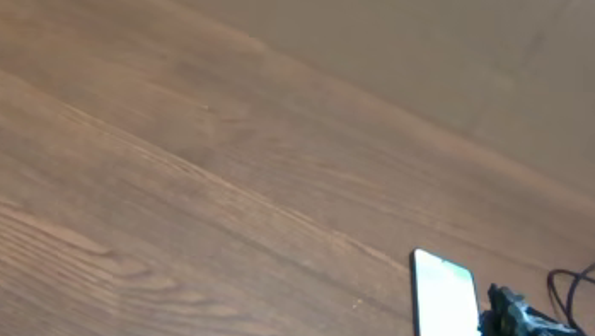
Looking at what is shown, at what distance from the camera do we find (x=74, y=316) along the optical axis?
1.427 feet

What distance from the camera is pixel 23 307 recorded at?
1.376ft

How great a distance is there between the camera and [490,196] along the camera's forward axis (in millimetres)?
859

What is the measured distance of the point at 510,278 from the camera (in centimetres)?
72.8

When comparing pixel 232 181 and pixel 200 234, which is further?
pixel 232 181

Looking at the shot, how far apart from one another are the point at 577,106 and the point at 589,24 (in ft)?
0.442

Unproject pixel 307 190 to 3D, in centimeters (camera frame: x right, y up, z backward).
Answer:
(1.0, -2.6, -68.6)

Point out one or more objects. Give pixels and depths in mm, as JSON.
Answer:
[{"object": "phone", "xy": [445, 314], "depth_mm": 621}]

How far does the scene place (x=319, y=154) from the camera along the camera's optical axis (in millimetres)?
754

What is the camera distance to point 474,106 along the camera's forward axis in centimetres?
95.2

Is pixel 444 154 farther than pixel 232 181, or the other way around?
pixel 444 154

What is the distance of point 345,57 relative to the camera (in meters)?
0.932

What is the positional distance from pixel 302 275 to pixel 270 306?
0.199 ft

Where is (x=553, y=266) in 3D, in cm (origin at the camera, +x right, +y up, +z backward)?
(33.3, -12.8, -79.0)

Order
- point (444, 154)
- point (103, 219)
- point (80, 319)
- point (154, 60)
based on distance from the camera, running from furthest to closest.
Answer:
point (444, 154) > point (154, 60) > point (103, 219) > point (80, 319)

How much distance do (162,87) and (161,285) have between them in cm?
31.1

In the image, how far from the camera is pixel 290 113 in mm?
800

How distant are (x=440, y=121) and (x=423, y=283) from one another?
1.329 ft
